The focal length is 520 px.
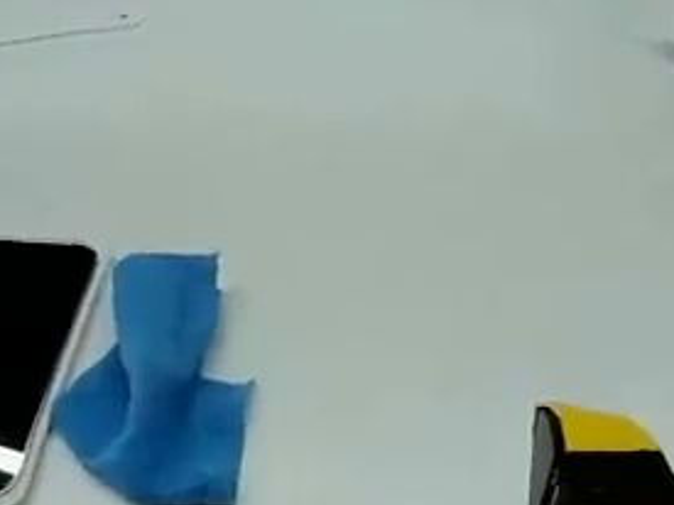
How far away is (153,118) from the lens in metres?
0.364

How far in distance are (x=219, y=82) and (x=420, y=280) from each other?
24.1 cm

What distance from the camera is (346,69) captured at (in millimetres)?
409

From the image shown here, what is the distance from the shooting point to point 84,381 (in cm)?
21.3

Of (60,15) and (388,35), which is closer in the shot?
(388,35)

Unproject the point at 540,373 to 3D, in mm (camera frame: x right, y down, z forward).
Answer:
(102, 61, 238)

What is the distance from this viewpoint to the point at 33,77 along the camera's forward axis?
16.26 inches

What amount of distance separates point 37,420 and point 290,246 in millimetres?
161

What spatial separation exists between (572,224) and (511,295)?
7.3cm

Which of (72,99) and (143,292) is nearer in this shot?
(143,292)

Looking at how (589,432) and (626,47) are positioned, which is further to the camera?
(626,47)

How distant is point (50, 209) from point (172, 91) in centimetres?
14.8

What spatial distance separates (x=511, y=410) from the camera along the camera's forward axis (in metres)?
0.226

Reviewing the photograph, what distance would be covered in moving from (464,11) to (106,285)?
0.438m

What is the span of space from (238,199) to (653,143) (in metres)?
0.324

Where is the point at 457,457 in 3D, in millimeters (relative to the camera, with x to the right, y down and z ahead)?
(56, 90, 212)

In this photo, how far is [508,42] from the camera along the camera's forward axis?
444 millimetres

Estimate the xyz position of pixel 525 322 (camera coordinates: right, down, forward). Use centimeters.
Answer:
(10.0, 3.8, 25.7)

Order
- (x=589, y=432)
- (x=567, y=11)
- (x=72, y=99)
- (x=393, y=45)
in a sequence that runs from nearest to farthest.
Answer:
(x=589, y=432), (x=72, y=99), (x=393, y=45), (x=567, y=11)

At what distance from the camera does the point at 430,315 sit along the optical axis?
26.0 cm

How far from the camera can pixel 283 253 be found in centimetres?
28.3

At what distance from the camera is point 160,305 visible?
22.4 centimetres

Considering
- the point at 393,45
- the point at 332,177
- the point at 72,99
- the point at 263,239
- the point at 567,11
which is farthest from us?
the point at 567,11
